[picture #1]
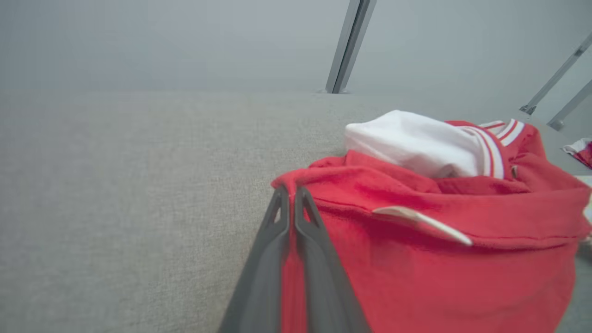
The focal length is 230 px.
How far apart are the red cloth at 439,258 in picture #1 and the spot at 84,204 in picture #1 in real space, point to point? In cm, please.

23.6

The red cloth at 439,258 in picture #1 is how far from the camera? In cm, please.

14.1

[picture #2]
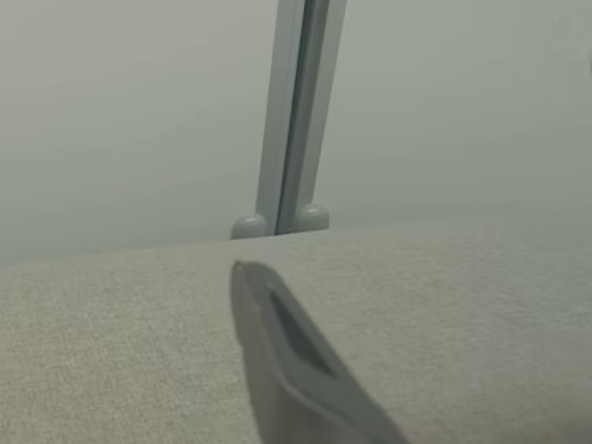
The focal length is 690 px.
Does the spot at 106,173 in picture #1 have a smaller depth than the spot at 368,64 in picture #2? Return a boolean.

True

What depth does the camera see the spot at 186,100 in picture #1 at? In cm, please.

27.6

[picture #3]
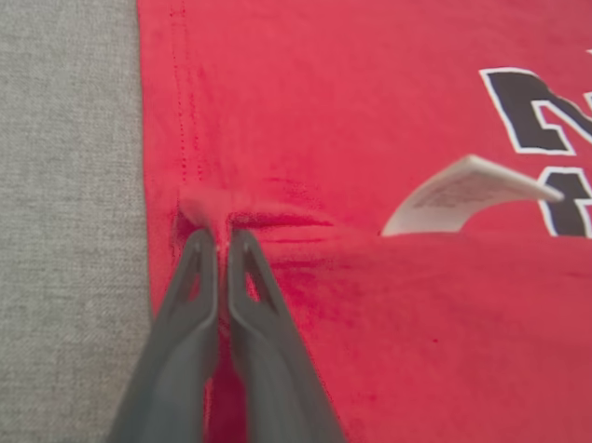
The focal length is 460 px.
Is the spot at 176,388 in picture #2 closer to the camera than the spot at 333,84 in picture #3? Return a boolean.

False

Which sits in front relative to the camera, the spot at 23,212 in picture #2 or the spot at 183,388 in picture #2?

spot at 183,388 in picture #2

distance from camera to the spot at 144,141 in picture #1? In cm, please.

20.6

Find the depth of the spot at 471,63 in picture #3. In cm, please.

20.1

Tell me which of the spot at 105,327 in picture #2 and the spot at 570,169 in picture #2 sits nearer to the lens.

spot at 105,327 in picture #2

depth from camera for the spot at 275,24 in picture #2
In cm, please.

67.1

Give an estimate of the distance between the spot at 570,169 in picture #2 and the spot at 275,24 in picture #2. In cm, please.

43.5

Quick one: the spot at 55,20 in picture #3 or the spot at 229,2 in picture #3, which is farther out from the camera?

spot at 229,2 in picture #3

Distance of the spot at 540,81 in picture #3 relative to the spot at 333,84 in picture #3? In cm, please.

9.9

